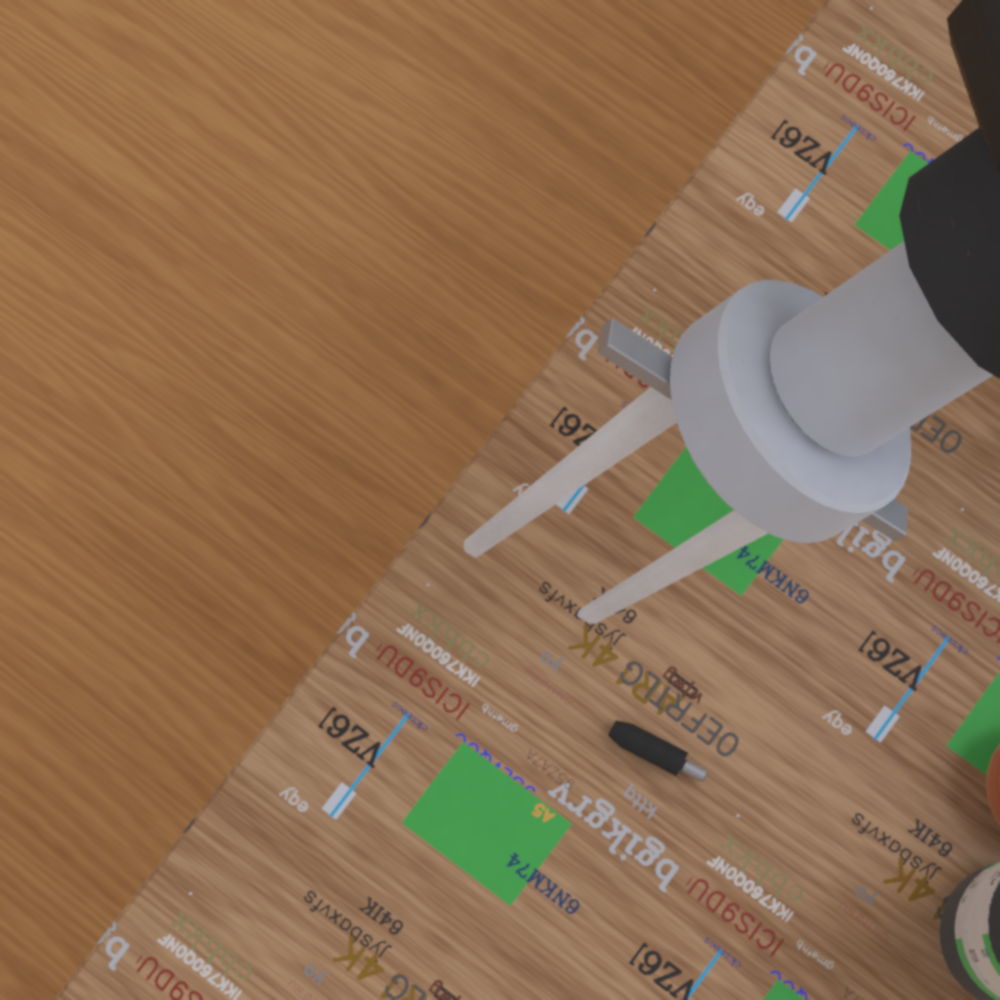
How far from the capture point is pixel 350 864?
1.032 metres

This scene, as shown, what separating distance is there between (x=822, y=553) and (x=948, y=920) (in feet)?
0.532

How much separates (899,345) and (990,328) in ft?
0.129

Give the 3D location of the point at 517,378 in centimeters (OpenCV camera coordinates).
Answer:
(1.2, -8.6, 176.9)

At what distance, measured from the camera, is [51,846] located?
170.9 centimetres

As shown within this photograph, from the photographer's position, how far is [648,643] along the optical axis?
1.049m

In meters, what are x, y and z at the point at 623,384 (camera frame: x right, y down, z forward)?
(0.053, -0.050, 1.072)

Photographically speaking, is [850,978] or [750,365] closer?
[750,365]

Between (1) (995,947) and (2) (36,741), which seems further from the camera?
(2) (36,741)

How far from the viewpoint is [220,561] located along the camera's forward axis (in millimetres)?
1747

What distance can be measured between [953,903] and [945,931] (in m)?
0.013

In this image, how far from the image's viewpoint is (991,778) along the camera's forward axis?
1001 mm

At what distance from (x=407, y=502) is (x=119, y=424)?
8.40 inches

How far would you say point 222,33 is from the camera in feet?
5.992

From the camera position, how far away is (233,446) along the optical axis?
5.785ft

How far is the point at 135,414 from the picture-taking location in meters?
1.769

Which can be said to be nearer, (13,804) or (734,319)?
(734,319)
